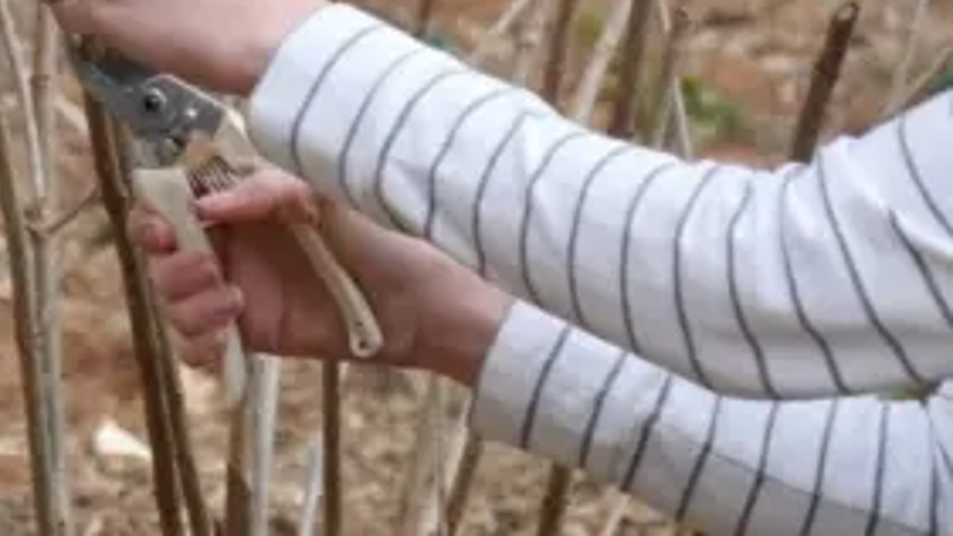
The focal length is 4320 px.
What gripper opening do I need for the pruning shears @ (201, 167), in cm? About 4.8 cm
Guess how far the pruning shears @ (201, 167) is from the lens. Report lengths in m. About 1.852 m
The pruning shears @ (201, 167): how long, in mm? About 180 mm
